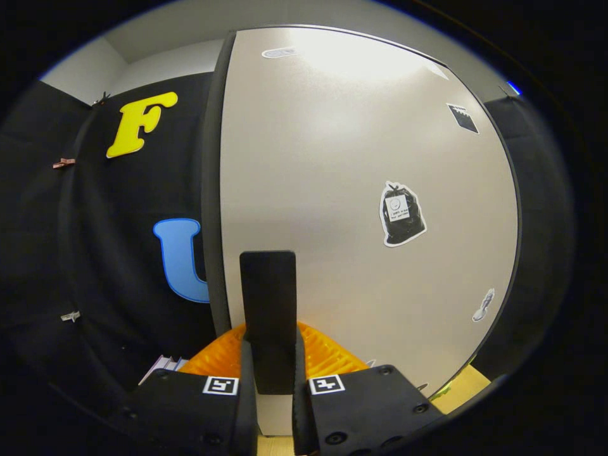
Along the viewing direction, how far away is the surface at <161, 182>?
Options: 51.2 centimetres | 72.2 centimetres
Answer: 51.2 centimetres
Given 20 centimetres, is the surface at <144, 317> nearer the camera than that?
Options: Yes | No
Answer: No
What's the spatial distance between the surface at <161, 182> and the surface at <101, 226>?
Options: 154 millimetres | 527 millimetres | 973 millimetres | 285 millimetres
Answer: 285 millimetres
